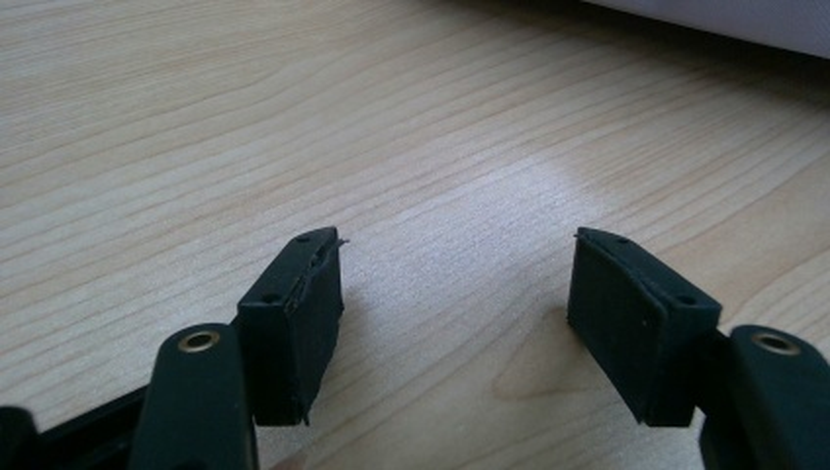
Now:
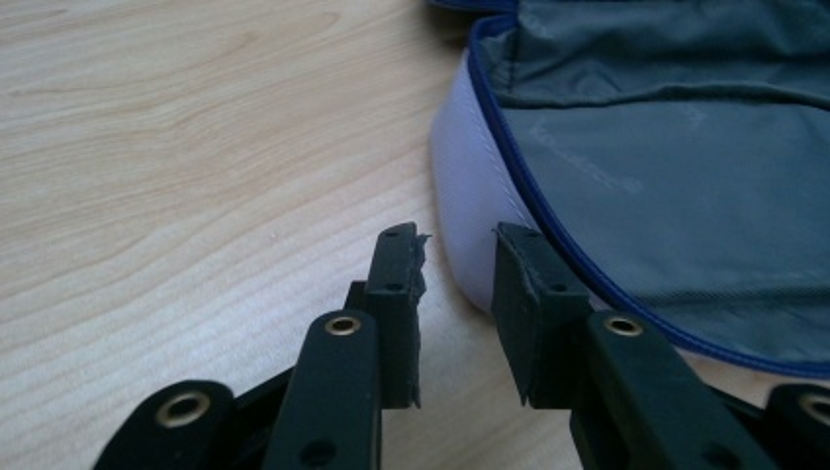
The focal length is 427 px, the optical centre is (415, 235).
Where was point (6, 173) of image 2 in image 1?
[150, 24]
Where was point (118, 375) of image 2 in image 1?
[273, 166]
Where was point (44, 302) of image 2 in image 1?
[201, 116]
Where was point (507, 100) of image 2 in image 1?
out of view
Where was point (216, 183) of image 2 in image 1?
[334, 32]
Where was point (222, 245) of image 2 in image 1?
[347, 78]
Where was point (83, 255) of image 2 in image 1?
[227, 83]
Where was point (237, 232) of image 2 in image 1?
[359, 68]
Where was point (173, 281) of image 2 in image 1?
[308, 102]
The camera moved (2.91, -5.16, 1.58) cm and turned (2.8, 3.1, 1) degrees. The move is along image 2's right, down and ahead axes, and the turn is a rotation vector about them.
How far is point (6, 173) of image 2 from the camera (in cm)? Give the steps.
In image 1: (150, 24)
Lens distortion: small
Without the rotation = (150, 24) rotated by (-2.8, -3.1, -1) degrees = (120, 47)
Parallax in y = 47 - 173 = -126 px
Pixels from centre = 47 - 235 = -188 px
Depth = (focal length * move down - pixels from centre * move ahead) / parallax = (427 * (-5.16) - (-188) * 1.58) / (-126) = (-2203.32 - (-297.04)) / (-126) = -1906.28 / (-126) = 15.1 cm
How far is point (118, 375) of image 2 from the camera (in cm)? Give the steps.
In image 1: (273, 166)
Lens distortion: small
Without the rotation = (273, 166) rotated by (-2.8, -3.1, -1) degrees = (247, 189)
Parallax in y = 189 - 375 = -186 px
Pixels from centre = 189 - 235 = -46 px
Depth = (focal length * move down - pixels from centre * move ahead) / parallax = (427 * (-5.16) - (-46) * 1.58) / (-186) = (-2203.32 - (-72.68)) / (-186) = -2130.64 / (-186) = 11.5 cm
